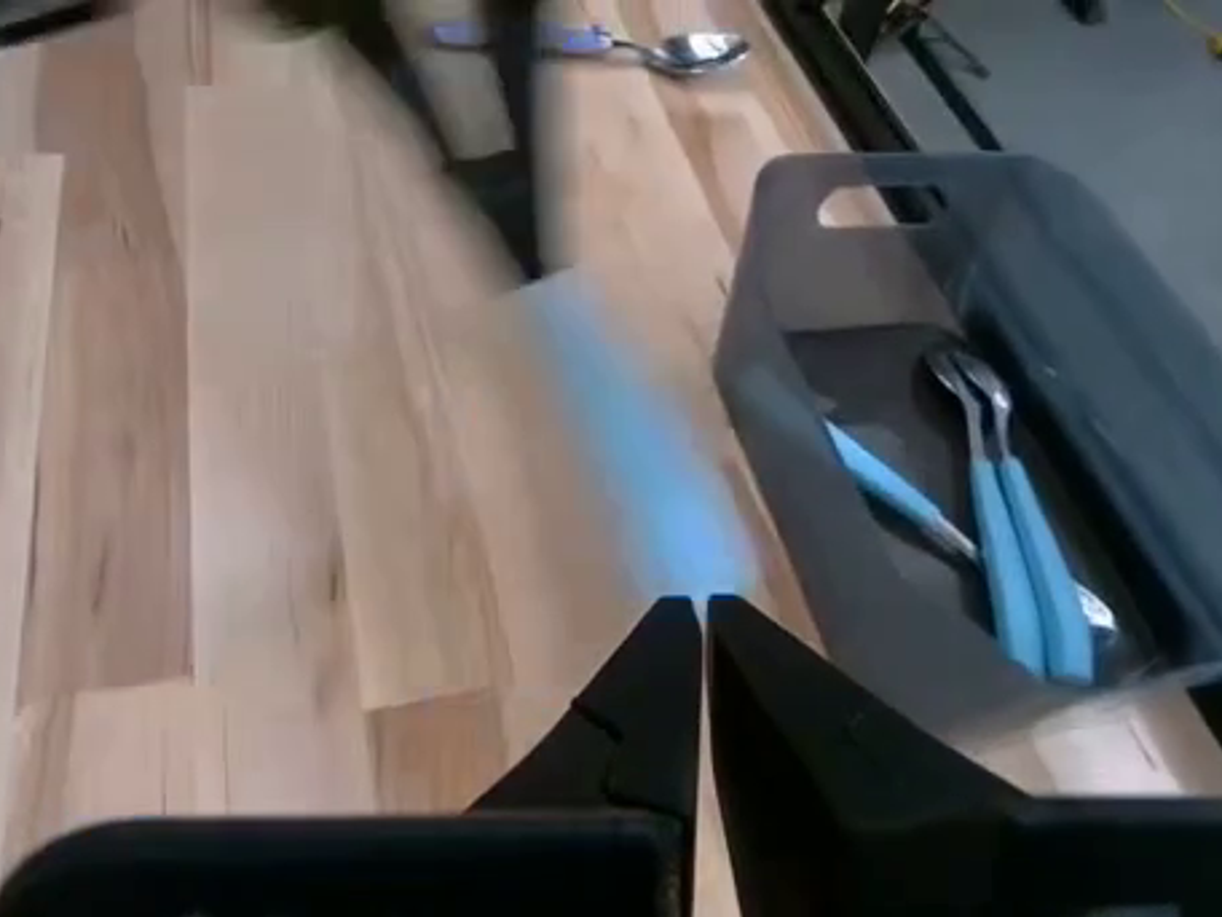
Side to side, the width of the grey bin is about 16 centimeters.
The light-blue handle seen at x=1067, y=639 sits 29 centimeters from the camera.
